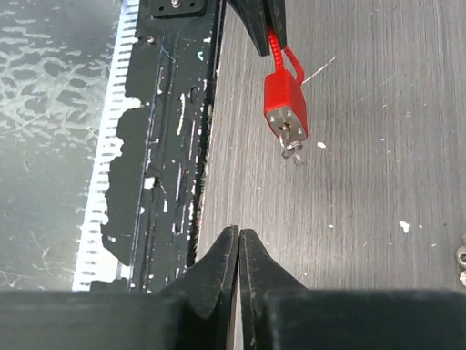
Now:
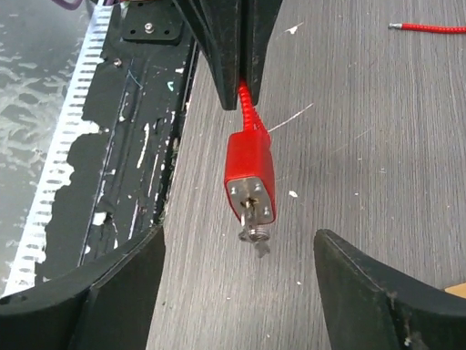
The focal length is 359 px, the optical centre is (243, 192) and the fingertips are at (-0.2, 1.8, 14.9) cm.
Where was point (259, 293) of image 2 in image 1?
[295, 238]
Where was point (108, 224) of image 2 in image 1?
[157, 187]
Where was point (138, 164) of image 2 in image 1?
[178, 131]
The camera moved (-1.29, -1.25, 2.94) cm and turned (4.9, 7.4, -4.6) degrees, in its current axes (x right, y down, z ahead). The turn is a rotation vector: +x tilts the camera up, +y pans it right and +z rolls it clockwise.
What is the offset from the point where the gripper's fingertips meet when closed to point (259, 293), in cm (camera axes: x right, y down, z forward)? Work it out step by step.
Same point in image 1: (295, 238)
Lens distortion: small
With the camera's turn undone = (295, 238) rotated by (-4.9, -7.4, 4.6) degrees = (244, 271)
Disparity in y = 271 - 293 = -22 px
Pixels from centre = 271 - 192 = 79 px
Depth = (focal length · move down - pixels from centre · move ahead) / disparity = (359 · (-1.25) - 79 · 2.94) / (-22) = (-448.75 - 232.26) / (-22) = -681.01 / (-22) = 31.0 cm
Right of the camera = (x - centre x) · depth / focal length = (259 - 243) · 31.0 / 359 = 1.4 cm
Down from the camera = (y - centre y) · depth / focal length = (293 - 192) · 31.0 / 359 = 8.7 cm
From the fingertips = (right, down, depth) - fingertips = (1.4, 8.7, 31.0) - (-0.2, 1.8, 14.9) = (1.6, 6.9, 16.1) cm
Between the fingers? no
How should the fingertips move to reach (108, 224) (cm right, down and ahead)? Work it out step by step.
Same point in image 1: (157, 187)
Lens distortion: small
With the camera's turn undone = (157, 187) rotated by (-4.9, -7.4, 4.6) degrees = (105, 209)
Disparity in y = 209 - 224 = -15 px
Pixels from centre = 209 - 192 = 17 px
Depth = (focal length · move down - pixels from centre · move ahead) / disparity = (359 · (-1.25) - 17 · 2.94) / (-15) = (-448.75 - 49.98) / (-15) = -498.73 / (-15) = 33.2 cm
Right of the camera = (x - centre x) · depth / focal length = (108 - 243) · 33.2 / 359 = -12.5 cm
Down from the camera = (y - centre y) · depth / focal length = (224 - 192) · 33.2 / 359 = 3.0 cm
From the fingertips = (right, down, depth) - fingertips = (-12.5, 3.0, 33.2) - (-0.2, 1.8, 14.9) = (-12.3, 1.2, 18.3) cm
Between the fingers? no
